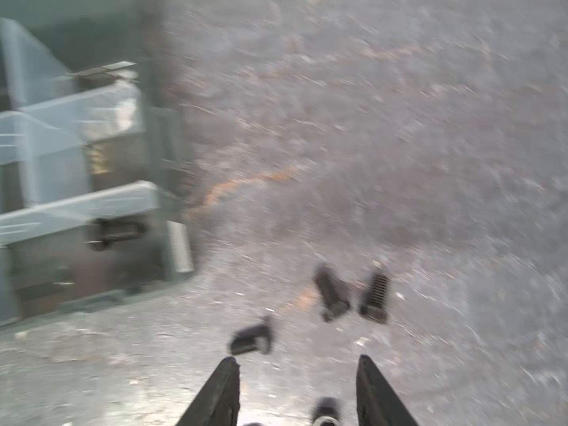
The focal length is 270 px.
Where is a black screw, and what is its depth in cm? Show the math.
Location: (373, 306)
Edges: (373, 320), (375, 273)
Size in pixels = √((375 - 373)² + (320 - 273)²) = 47 px
Actual size ≈ 3.4 cm
Distance = focal length · actual size / size in pixels = 270 · 3.4 / 47 = 19.5 cm
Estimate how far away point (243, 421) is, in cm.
20.7
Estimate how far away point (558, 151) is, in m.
0.237
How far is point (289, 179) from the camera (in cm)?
23.0
